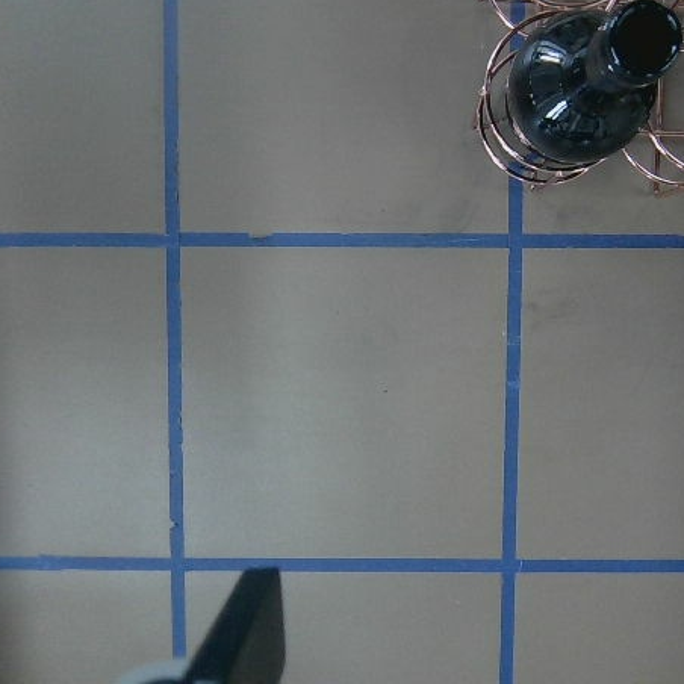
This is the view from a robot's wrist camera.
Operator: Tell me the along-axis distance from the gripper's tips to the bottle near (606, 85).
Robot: 120 mm
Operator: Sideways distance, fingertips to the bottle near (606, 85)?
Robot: 51 mm right
